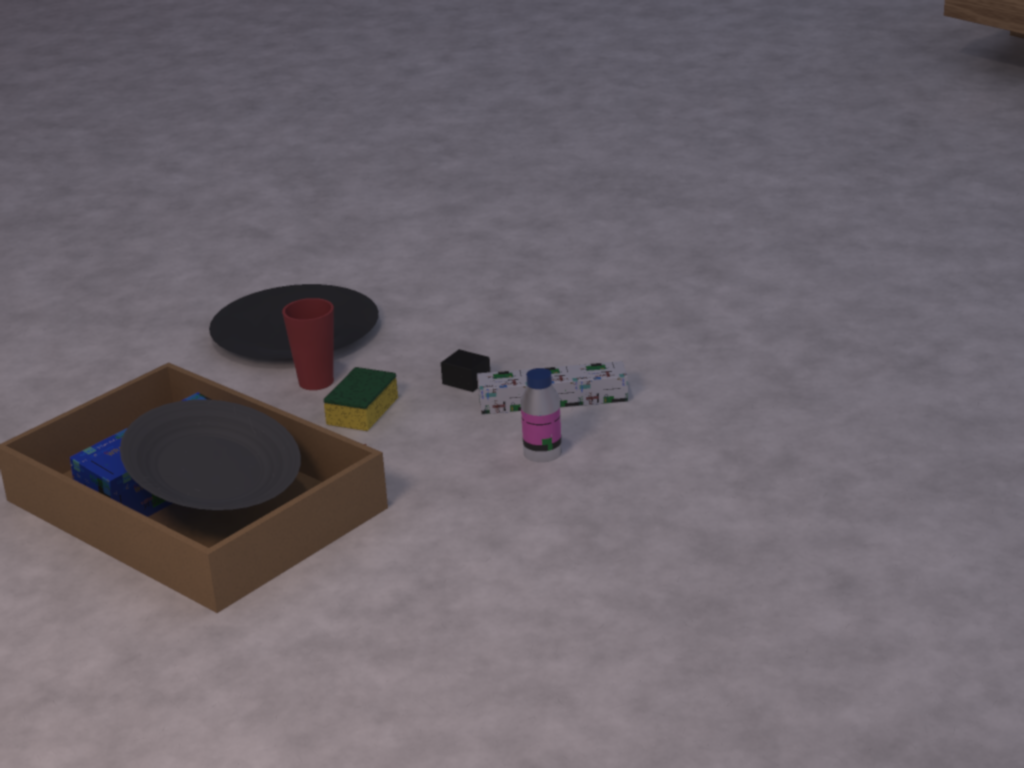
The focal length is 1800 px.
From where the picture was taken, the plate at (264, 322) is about 2.53m away.
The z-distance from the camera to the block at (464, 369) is 2.31m.
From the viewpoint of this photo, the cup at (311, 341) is 2.31m away.
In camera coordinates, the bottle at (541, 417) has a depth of 2.13m.
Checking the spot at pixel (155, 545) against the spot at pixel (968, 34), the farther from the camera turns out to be the spot at pixel (968, 34).
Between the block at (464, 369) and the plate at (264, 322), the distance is 0.36m.
